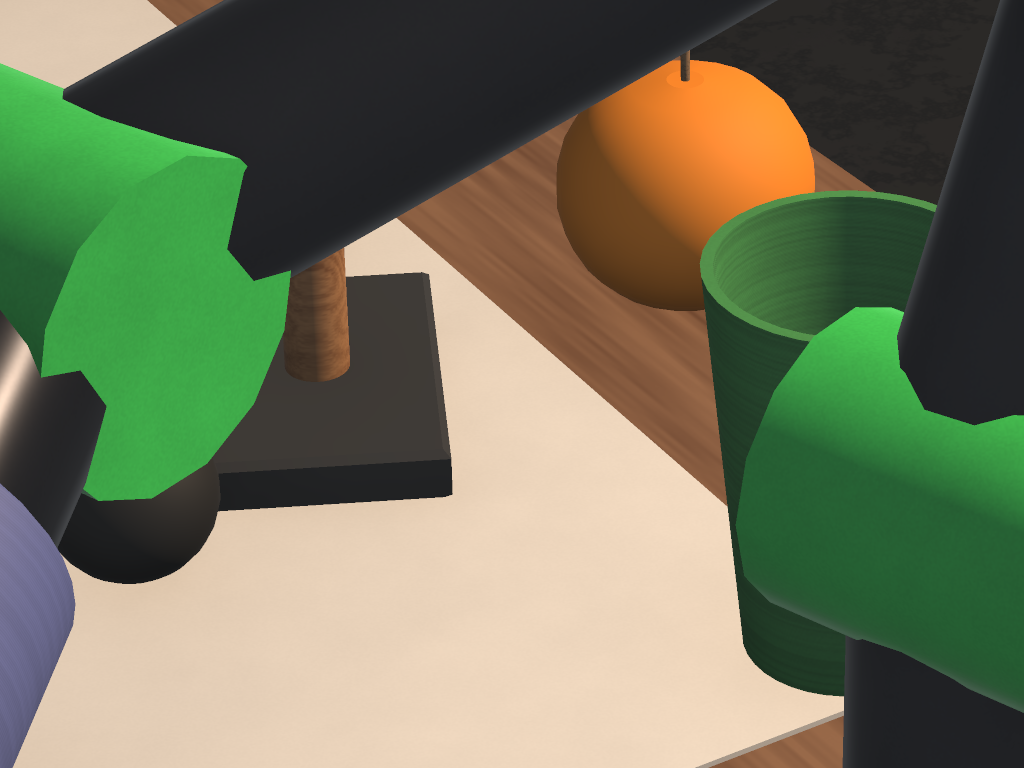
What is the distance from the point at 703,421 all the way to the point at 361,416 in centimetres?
9.4

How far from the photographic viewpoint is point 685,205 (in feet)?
3.674

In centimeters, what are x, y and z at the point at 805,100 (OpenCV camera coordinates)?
(19.9, -19.2, 283.6)

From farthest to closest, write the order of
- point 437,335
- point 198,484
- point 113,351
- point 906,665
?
point 437,335 → point 198,484 → point 906,665 → point 113,351

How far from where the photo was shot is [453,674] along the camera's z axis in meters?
1.018

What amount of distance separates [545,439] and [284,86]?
369mm

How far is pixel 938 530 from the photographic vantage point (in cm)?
81.0

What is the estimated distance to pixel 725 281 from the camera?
3.237ft

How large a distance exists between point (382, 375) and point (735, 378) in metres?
0.165

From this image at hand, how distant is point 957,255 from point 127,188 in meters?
0.183

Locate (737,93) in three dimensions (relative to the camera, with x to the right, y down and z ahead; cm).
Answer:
(6.1, -7.9, 113.4)

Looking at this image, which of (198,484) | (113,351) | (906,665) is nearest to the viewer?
(113,351)

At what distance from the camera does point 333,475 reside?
107.5 cm

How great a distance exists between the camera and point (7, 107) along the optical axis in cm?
74.6

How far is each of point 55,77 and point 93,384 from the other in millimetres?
566

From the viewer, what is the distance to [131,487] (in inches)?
29.46

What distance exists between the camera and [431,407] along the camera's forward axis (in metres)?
1.092

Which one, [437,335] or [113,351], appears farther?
[437,335]

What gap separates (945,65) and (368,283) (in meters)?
1.771

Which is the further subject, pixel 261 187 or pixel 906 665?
pixel 906 665

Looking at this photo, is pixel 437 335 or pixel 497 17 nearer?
pixel 497 17

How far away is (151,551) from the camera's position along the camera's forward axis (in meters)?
1.030

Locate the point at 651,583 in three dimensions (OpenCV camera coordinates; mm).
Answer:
(35, 50, 1048)
